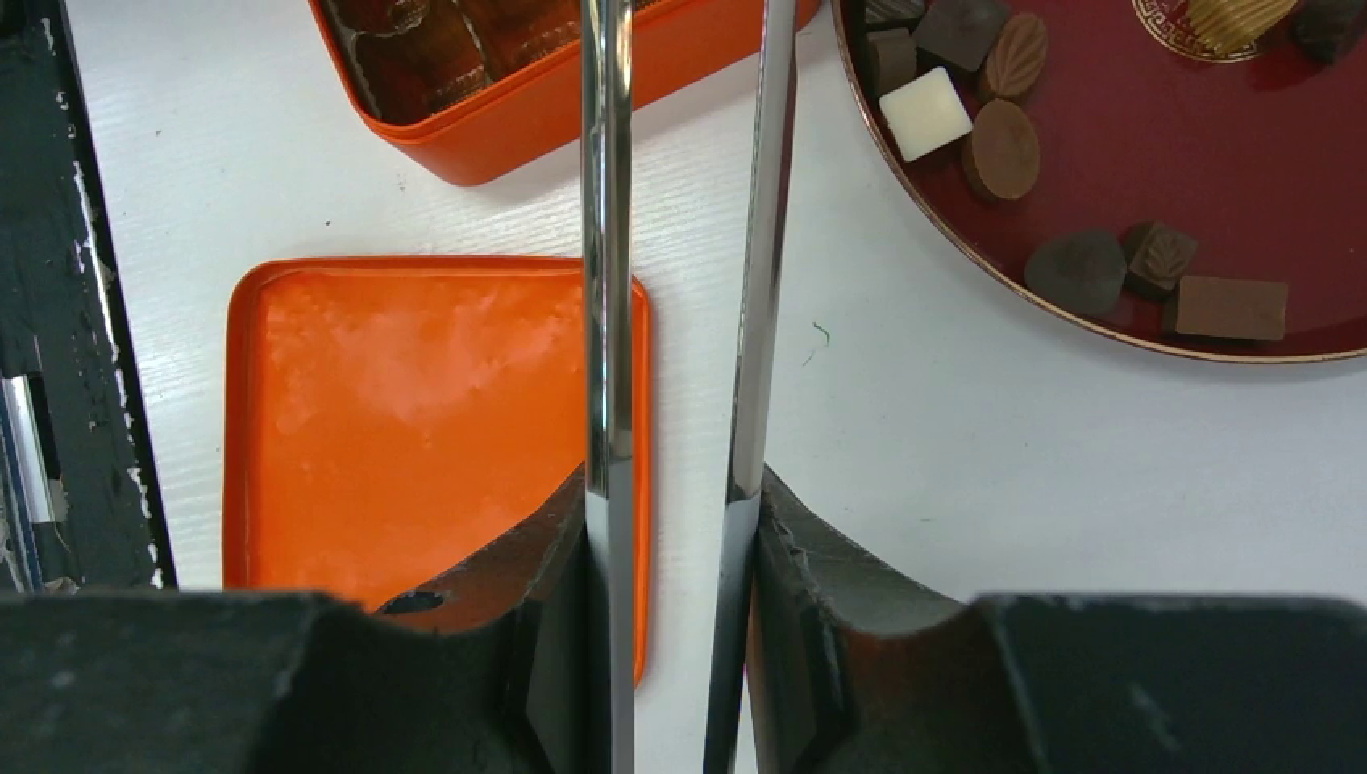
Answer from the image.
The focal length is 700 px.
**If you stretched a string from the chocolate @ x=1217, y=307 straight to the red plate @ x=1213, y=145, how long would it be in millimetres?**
66 mm.

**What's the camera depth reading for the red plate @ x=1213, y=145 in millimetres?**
268 mm.

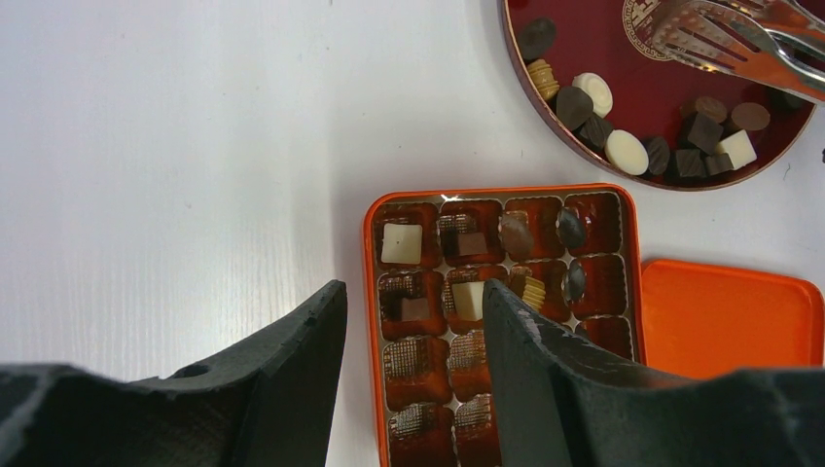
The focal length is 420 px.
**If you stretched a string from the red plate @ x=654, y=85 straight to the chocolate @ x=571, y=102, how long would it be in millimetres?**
92 mm.

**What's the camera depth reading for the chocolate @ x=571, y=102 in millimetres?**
318 mm.

